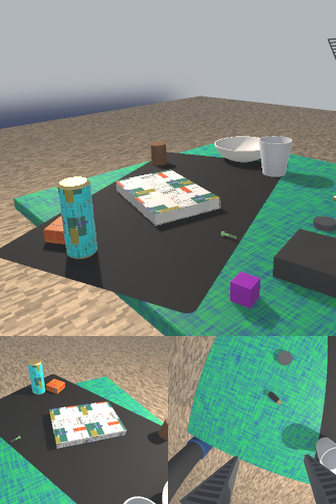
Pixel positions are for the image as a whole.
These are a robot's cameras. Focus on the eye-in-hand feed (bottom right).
Input: From where this photo was taken, how far away is point column 318, row 404 in cm?
Output: 35.4
Input: Does the plug at column 274, row 397 lie beyond 57 cm of the camera?
Output: no
Input: What's the depth of the cap at column 284, row 358 in this frame in cm?
Output: 32.1
Input: From this vantage point, how far off is the cup at column 332, row 455 in cm?
Output: 35.6
Input: How far away from the viewer does point column 317, row 458 sit in cm?
Output: 41.1
Input: ok so point column 219, row 357 and point column 262, row 469, which one is further away from the camera in this shot
Output: point column 262, row 469
Input: Depth of point column 172, row 435 from the viewer in cm?
Output: 132.7
Input: Tell me if point column 185, row 429 is nearer to the camera than 70 cm.
Output: no
